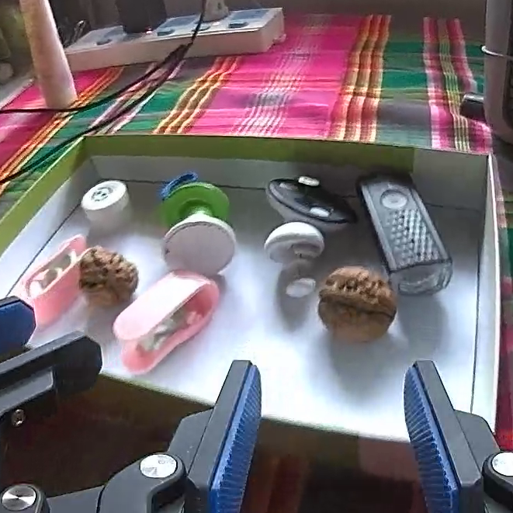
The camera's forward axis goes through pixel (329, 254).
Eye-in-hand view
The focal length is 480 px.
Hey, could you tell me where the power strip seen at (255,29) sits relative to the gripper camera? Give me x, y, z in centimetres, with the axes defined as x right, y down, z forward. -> (-6.6, -20.9, 40.6)
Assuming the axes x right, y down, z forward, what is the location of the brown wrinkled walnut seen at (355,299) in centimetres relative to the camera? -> (1.0, 1.6, 17.4)
